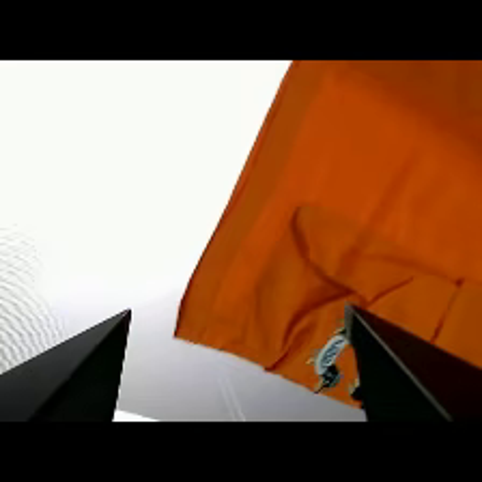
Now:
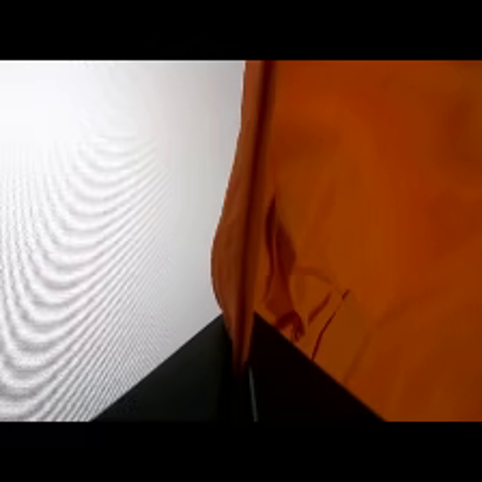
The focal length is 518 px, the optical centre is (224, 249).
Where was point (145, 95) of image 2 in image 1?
[217, 172]
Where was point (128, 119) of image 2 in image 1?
[204, 196]
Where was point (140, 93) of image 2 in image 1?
[212, 171]
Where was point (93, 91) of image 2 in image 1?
[171, 179]
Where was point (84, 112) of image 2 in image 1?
[166, 199]
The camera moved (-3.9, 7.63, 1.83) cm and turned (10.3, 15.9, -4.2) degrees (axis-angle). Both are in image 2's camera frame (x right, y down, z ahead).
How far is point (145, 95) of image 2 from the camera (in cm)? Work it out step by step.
Same point in image 1: (217, 172)
Lens distortion: small
Without the rotation = (217, 172) rotated by (-10.3, -15.9, 4.2) degrees = (72, 259)
Disparity in y = 259 - 95 = 164 px
Pixels from centre = 259 - 249 = 10 px
Depth = (focal length * move down - pixels from centre * move ahead) / disparity = (518 * 7.63 - 10 * 1.83) / 164 = (3952.34 - 18.3) / 164 = 3934.04 / 164 = 24.0 cm
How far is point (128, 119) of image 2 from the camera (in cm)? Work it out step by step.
Same point in image 1: (204, 196)
Lens distortion: small
Without the rotation = (204, 196) rotated by (-10.3, -15.9, 4.2) degrees = (55, 283)
Disparity in y = 283 - 119 = 164 px
Pixels from centre = 283 - 249 = 34 px
Depth = (focal length * move down - pixels from centre * move ahead) / disparity = (518 * 7.63 - 34 * 1.83) / 164 = (3952.34 - 62.22) / 164 = 3890.12 / 164 = 23.7 cm
